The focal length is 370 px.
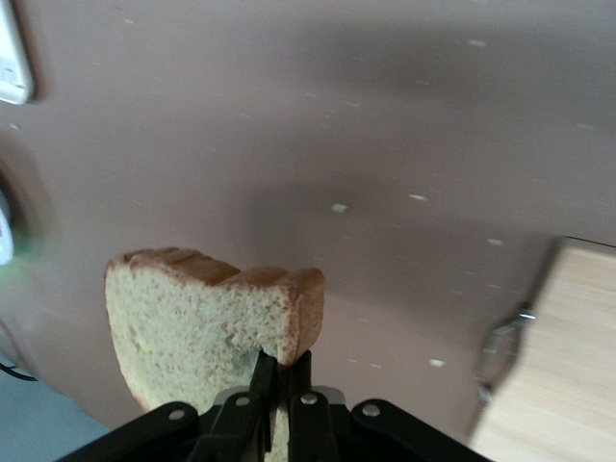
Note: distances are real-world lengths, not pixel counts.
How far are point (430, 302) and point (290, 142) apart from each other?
182mm

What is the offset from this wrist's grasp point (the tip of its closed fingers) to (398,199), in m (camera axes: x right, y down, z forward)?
(0.080, -0.085, 0.127)

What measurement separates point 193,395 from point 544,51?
268 mm

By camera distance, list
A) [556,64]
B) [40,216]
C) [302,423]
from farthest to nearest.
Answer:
[40,216], [556,64], [302,423]

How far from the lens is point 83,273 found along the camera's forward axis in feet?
1.853

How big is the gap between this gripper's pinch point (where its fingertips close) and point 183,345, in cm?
5.1

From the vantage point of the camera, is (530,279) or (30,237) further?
(30,237)

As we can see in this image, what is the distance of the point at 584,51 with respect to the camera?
205 millimetres

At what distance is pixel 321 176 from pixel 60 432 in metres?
0.900

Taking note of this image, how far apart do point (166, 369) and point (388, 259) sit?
19.7 centimetres

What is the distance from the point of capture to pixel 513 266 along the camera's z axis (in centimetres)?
27.5

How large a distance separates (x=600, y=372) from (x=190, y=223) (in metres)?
0.387

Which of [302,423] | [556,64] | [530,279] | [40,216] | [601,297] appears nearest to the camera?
[302,423]

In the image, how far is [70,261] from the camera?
0.566 m

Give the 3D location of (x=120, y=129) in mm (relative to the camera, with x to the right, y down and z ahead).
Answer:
(-200, -109, 390)

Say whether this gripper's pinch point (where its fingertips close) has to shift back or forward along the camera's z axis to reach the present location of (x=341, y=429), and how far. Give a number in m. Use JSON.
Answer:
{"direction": "back", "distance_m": 0.055}

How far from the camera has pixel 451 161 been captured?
261 mm

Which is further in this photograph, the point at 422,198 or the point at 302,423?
the point at 422,198

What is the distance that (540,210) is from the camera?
0.250m

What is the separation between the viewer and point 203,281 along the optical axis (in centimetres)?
15.7

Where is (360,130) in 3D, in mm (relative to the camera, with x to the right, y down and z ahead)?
(38, -77, 280)

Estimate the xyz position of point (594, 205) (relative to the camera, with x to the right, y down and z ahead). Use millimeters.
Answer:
(181, -17, 235)

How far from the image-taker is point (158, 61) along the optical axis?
331 mm

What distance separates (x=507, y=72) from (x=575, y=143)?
6.0cm

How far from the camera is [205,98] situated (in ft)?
1.072

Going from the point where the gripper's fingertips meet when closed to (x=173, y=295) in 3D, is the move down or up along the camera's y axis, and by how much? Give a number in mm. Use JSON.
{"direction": "up", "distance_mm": 31}

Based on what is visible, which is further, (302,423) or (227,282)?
(227,282)
